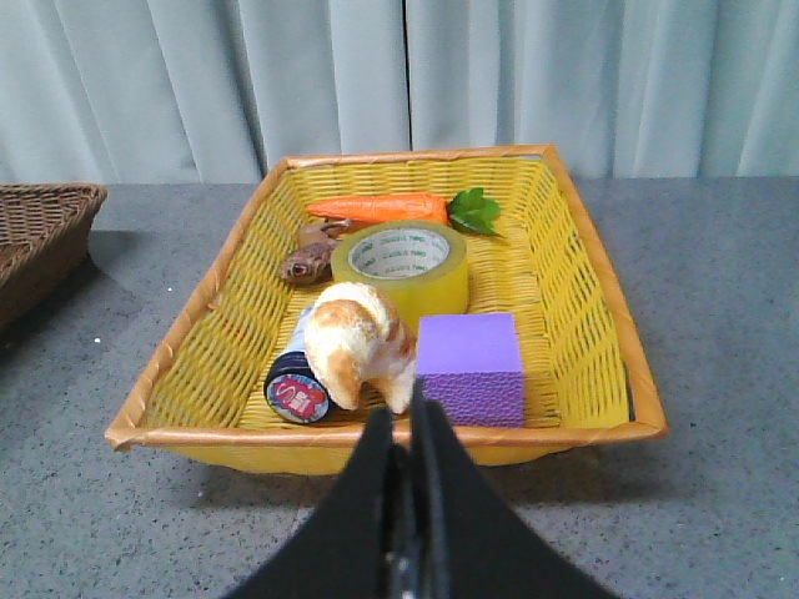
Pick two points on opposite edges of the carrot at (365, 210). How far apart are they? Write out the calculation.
Real span: about 13.6 cm
Edge pixels: (309, 213), (446, 207)
Span in the image = sqrt((446 - 309)^2 + (213 - 207)^2) = 137 px
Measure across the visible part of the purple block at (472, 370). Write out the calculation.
Real span: about 5.8 cm
Edge pixels: (417, 370), (522, 370)
Span in the image = 522 - 417 = 105 px
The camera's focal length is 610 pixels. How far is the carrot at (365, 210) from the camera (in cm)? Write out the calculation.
Distance = focal length * real span / span in the image = 610 * 13.6 / 137 = 60.6 cm
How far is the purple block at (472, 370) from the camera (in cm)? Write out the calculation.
Distance = focal length * real span / span in the image = 610 * 5.8 / 105 = 33.7 cm
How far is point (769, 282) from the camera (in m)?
0.529
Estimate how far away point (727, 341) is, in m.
0.465
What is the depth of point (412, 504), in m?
0.100
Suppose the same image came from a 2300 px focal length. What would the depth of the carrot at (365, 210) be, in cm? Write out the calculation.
Distance = focal length * real span / span in the image = 2300 * 13.6 / 137 = 228.3 cm
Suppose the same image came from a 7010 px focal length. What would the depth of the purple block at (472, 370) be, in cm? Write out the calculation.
Distance = focal length * real span / span in the image = 7010 * 5.8 / 105 = 387.2 cm
